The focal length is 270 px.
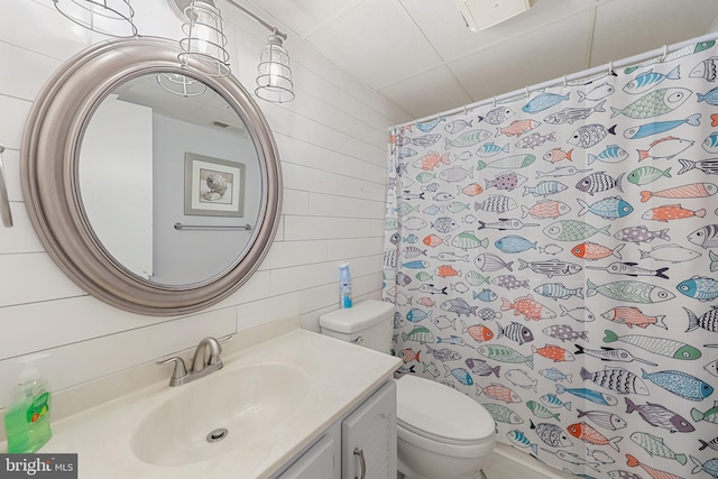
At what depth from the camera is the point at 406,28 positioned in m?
1.20

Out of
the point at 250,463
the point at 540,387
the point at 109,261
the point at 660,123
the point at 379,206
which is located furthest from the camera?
the point at 379,206

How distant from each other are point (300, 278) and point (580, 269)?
4.19 feet

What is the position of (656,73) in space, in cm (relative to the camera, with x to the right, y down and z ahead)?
(116, -65, 106)

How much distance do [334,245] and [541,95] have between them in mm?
1253

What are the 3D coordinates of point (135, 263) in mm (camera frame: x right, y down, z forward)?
(-635, 67, 771)

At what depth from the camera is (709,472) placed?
99 cm

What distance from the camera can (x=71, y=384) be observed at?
26.8 inches

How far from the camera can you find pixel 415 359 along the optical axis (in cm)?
175

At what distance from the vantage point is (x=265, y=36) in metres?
1.12

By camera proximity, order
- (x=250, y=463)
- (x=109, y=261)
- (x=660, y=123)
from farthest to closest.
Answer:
(x=660, y=123) > (x=109, y=261) > (x=250, y=463)

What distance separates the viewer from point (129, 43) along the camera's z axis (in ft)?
2.49

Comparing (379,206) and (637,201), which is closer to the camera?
(637,201)

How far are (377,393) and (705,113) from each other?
60.3 inches

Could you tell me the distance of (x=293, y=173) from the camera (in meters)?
1.23

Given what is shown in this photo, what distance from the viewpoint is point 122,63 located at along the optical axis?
0.74 m

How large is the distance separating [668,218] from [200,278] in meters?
1.74

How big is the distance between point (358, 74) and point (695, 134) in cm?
146

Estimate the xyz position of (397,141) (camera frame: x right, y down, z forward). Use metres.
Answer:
(0.26, -0.65, 1.81)

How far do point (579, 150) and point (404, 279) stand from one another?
1.12 m

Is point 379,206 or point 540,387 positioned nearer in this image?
point 540,387

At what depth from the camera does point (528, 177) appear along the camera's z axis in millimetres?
1352

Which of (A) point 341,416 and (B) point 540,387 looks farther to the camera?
(B) point 540,387
